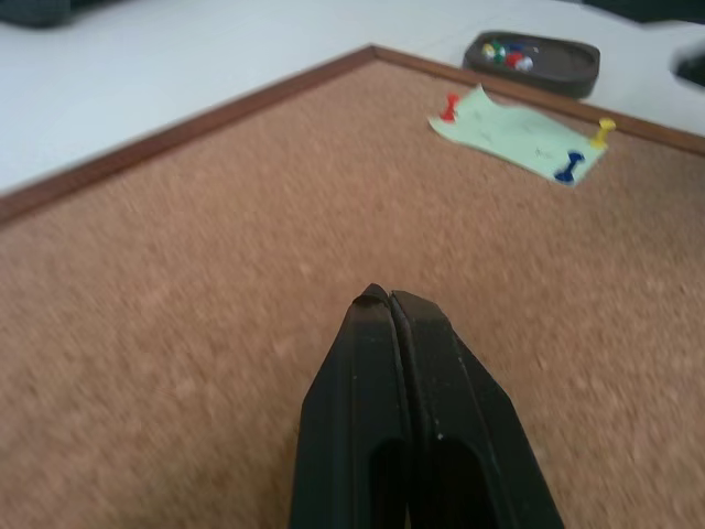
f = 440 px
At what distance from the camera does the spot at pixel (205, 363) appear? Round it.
Approximately 11 centimetres.
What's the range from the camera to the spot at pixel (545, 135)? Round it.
Approximately 22 centimetres.
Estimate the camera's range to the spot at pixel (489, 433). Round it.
Approximately 6 centimetres.
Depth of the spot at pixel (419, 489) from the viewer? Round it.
Approximately 6 centimetres.
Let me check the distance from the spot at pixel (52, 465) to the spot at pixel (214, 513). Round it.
Approximately 4 centimetres.
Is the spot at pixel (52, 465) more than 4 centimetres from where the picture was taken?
Yes.
